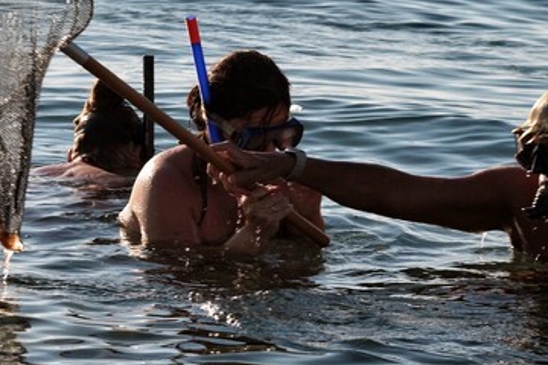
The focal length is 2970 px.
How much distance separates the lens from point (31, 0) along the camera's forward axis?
9.86 meters

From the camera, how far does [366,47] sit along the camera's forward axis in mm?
21061

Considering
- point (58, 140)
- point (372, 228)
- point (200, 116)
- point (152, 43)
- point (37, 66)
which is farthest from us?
point (152, 43)

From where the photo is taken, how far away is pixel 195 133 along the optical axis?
470 inches

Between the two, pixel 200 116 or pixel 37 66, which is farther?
pixel 200 116

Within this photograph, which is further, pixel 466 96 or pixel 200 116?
pixel 466 96

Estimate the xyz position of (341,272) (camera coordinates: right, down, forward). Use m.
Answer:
(0.29, 0.38, 12.58)

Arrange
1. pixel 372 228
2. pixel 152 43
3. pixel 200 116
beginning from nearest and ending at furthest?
1. pixel 200 116
2. pixel 372 228
3. pixel 152 43

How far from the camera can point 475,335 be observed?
10772 mm

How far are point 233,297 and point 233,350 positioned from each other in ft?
3.97

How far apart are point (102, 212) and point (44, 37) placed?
159 inches

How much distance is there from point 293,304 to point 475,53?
9.79 m

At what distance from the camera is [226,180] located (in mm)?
11472

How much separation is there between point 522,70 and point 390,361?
10168mm

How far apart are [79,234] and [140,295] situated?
189 cm

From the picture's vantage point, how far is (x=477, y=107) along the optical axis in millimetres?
18344

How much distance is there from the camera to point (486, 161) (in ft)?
54.0

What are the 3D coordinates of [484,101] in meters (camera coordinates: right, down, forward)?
(1.32, -0.51, 18.62)

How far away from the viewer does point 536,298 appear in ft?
38.6

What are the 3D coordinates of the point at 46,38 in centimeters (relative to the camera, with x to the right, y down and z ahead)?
(-77, -49, 1000)

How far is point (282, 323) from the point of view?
10.9 meters

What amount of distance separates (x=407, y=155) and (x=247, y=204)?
16.2 ft
